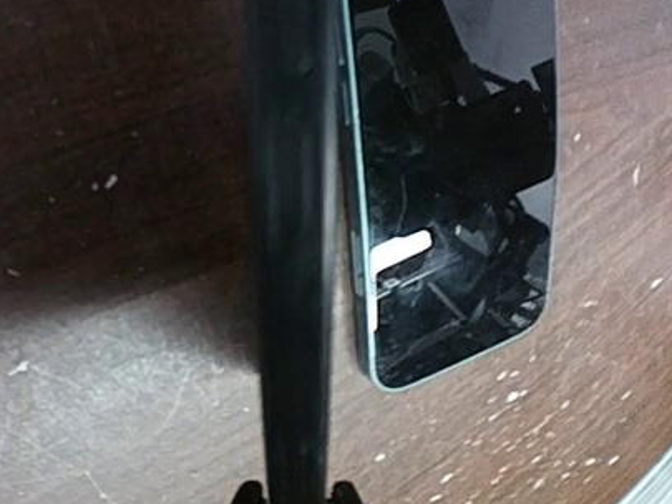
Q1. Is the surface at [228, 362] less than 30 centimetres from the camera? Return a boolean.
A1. True

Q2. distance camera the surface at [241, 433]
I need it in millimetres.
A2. Approx. 147 millimetres.

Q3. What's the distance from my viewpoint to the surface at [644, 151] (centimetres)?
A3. Approx. 20.6 centimetres.

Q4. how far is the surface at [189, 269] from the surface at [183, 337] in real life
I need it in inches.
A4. Approx. 0.7 inches.

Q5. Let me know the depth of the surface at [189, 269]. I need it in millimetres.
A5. Approx. 124 millimetres.

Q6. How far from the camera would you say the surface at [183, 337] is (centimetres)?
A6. Approx. 12.9 centimetres.

